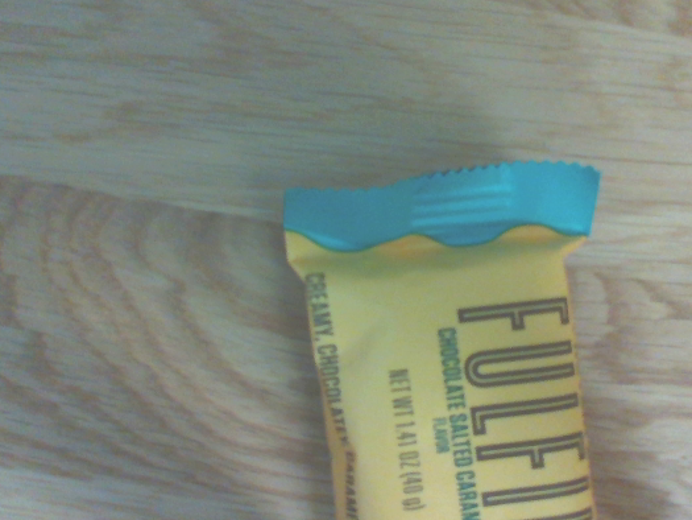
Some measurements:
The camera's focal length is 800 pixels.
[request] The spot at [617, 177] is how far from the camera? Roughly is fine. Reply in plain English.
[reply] The spot at [617, 177] appears at a camera distance of 16 centimeters.
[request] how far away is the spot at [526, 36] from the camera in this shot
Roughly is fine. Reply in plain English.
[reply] The z-distance from the camera to the spot at [526, 36] is 16 centimeters.
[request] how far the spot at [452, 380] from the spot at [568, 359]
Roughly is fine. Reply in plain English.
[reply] Taking depth into account, the spot at [452, 380] and the spot at [568, 359] are 2 centimeters apart.
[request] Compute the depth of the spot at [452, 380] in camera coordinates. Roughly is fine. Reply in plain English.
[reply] In camera coordinates, the spot at [452, 380] has a depth of 14 centimeters.
